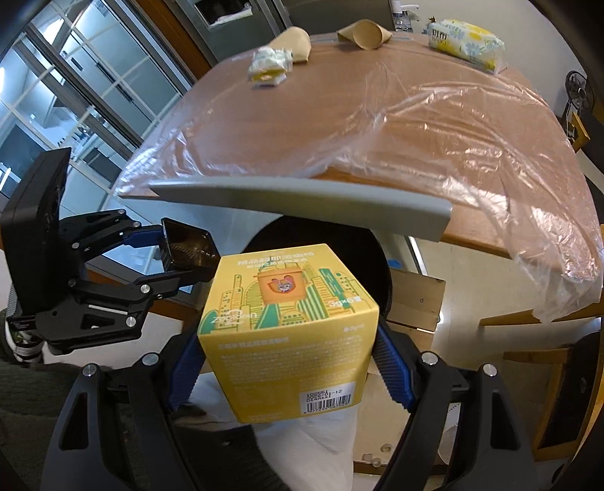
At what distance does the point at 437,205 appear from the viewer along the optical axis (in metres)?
0.109

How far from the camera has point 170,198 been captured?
240mm

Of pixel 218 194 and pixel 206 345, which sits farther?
pixel 218 194

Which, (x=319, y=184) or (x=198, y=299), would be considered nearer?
(x=319, y=184)

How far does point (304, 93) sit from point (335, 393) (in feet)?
0.940

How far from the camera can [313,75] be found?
240mm

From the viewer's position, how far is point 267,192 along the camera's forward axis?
0.161 metres

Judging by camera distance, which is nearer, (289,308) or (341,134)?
(289,308)

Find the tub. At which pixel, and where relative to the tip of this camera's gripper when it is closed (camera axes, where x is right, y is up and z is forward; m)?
(187,247), offset (-0.087, 0.042, 0.050)

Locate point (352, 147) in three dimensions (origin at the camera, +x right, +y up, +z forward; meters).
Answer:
(0.049, 0.085, 0.167)

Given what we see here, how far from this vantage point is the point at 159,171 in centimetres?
26.7

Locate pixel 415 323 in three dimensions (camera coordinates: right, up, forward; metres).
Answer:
(0.272, -0.149, 0.441)

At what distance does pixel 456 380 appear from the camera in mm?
62

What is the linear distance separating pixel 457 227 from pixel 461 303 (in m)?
0.874

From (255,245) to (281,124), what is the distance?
20.1cm

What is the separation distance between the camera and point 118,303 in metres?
0.123

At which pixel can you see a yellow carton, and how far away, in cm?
[288,321], 8.5 cm

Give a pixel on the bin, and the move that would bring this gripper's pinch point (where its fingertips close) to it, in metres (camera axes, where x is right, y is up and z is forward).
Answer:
(381,272), offset (0.115, 0.014, 0.152)

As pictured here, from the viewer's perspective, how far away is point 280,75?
0.820 feet

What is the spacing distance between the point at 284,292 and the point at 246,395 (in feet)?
0.174
